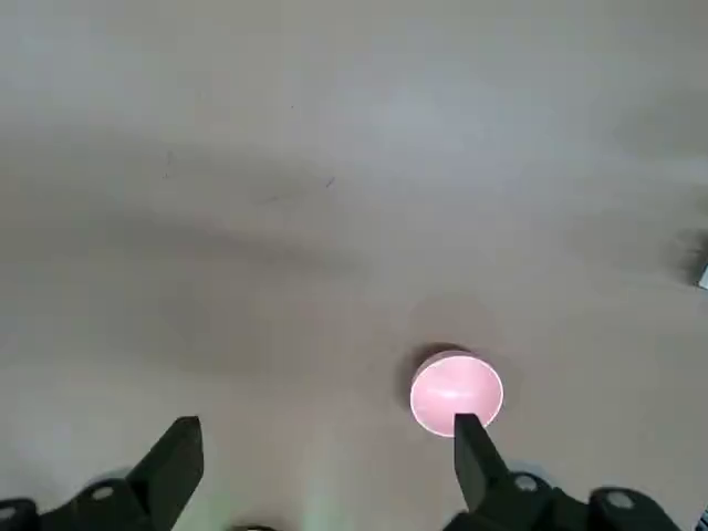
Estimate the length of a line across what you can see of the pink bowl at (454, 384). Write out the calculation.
Actual size: about 11.9 cm
Edge pixels: (410, 393), (502, 393)
Size in the image = 502 - 410 = 92 px
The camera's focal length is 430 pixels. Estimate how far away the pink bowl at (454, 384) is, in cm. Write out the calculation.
Depth = focal length * actual size / size in the image = 430 * 11.9 / 92 = 55.6 cm
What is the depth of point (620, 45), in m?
0.485
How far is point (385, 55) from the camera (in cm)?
48.8
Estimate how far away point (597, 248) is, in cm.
55.0
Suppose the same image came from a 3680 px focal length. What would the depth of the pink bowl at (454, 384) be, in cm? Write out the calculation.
Depth = focal length * actual size / size in the image = 3680 * 11.9 / 92 = 476.0 cm
